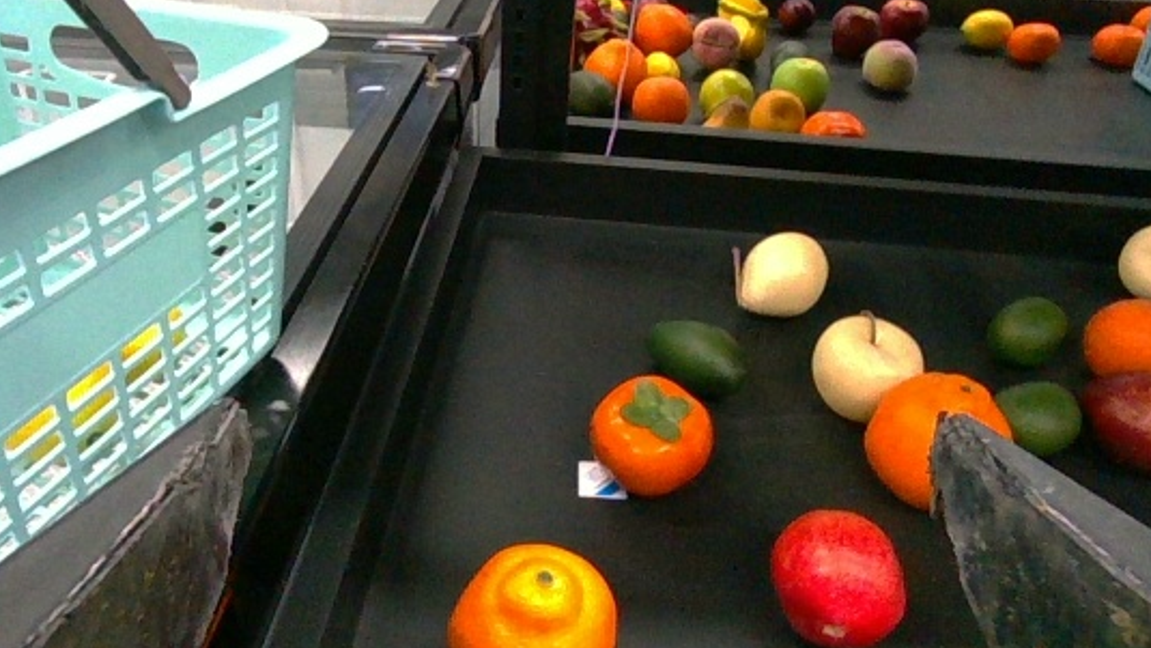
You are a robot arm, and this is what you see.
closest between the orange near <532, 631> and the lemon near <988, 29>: the orange
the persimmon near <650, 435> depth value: 59.9 cm
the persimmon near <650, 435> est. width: 8.6 cm
